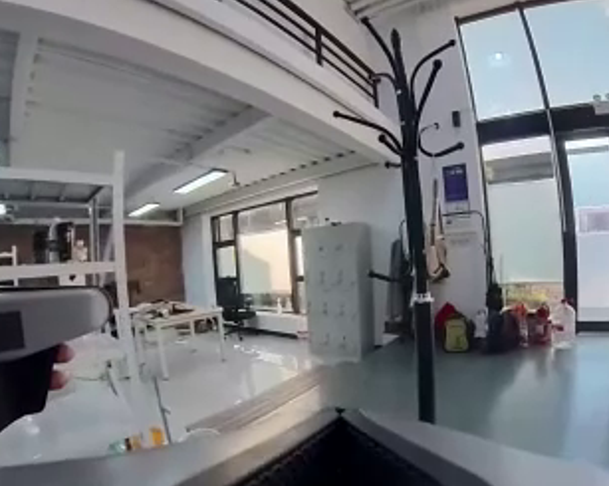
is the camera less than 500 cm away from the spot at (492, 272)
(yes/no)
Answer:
Yes.
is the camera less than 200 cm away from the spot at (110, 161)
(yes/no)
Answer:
No.
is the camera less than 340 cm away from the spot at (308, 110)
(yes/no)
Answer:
Yes.
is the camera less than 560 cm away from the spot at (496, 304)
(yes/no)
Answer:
Yes.
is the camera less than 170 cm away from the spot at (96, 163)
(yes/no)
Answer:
No.
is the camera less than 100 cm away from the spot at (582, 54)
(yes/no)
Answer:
No.
